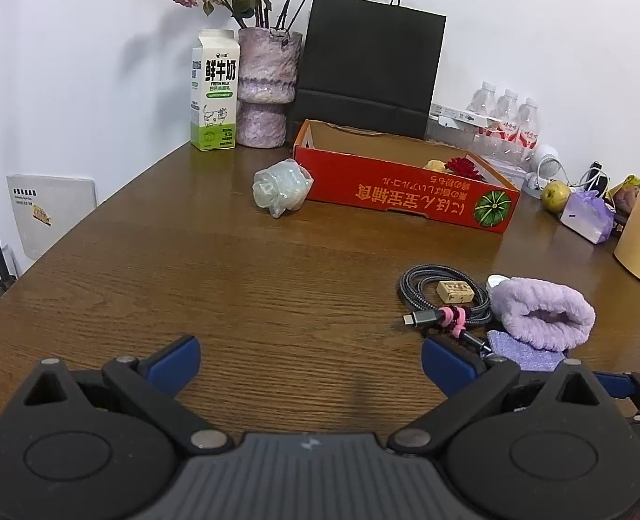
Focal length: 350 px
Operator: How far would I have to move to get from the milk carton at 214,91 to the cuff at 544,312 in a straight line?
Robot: approximately 59.3cm
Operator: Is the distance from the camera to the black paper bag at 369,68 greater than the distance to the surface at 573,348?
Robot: yes
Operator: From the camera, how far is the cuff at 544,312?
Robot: approximately 24.6cm
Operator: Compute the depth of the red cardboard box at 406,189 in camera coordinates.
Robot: approximately 43.8cm
